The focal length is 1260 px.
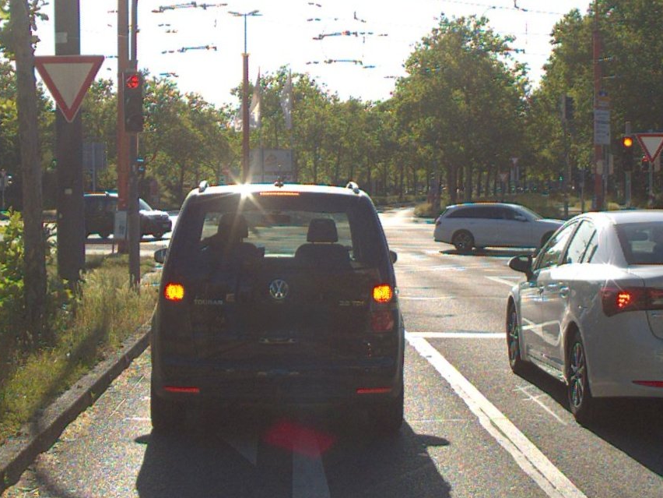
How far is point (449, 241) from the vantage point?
40.8m

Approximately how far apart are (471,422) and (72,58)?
7428 millimetres

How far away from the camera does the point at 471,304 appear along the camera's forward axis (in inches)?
767

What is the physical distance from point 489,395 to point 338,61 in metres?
26.8

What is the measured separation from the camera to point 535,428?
862 cm

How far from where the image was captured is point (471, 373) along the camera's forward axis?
37.3 ft

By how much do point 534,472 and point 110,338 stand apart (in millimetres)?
6237

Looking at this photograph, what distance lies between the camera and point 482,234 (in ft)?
132

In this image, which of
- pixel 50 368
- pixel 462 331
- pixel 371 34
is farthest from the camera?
pixel 371 34

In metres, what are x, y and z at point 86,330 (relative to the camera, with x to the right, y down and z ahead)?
(-2.49, 0.79, 12.75)

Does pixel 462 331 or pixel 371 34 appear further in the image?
pixel 371 34

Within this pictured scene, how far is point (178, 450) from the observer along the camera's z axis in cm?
789

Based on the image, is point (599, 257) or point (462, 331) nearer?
point (599, 257)

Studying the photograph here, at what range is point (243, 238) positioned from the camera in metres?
8.04

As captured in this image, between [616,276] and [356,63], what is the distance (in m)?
28.2

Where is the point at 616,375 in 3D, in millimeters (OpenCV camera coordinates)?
(1912, 806, 8549)

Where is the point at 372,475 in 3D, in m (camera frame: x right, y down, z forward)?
(0.23, 1.24, 7.31)

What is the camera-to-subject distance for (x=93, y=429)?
336 inches

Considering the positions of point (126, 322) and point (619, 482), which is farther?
point (126, 322)

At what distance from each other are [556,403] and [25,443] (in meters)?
4.33

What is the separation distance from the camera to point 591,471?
736 centimetres

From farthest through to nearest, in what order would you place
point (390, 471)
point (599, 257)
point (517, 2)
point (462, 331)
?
point (517, 2)
point (462, 331)
point (599, 257)
point (390, 471)

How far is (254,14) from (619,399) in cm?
7209
